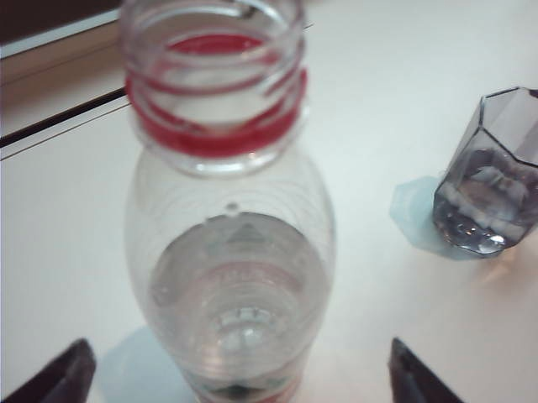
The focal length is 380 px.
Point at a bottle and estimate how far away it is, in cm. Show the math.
Location: (230, 253)
Edge pixels: (128, 202), (329, 199)
Apparent size = √((329 − 128)² + (202 − 199)²) = 201 px
Actual size ≈ 16.9 cm
Depth = focal length × actual size ÷ apparent size = 380 × 16.9 ÷ 201 = 32.0 cm
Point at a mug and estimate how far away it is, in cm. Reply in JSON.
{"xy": [493, 180], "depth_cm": 24.2}
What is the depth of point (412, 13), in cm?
52.6
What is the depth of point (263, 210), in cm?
31.7
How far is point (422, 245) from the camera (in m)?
0.300
